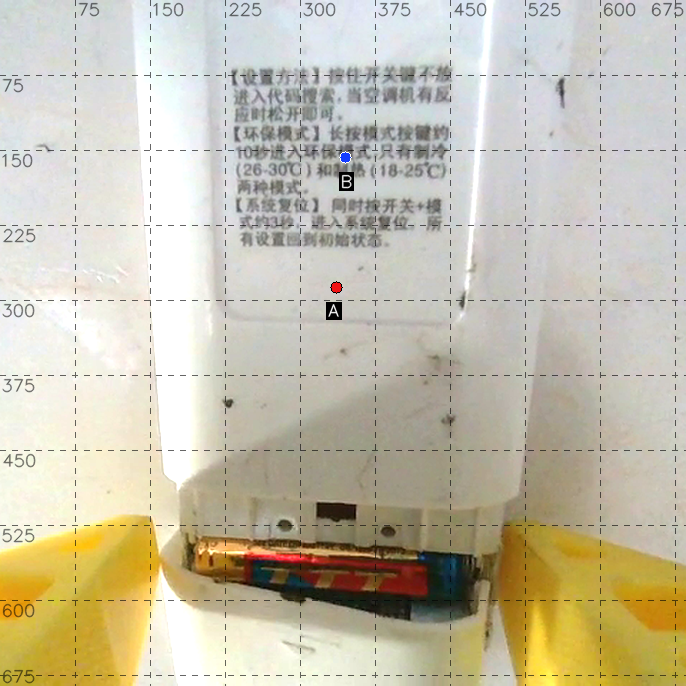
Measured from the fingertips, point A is 1.8 inches away.
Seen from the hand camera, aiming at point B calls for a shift up.
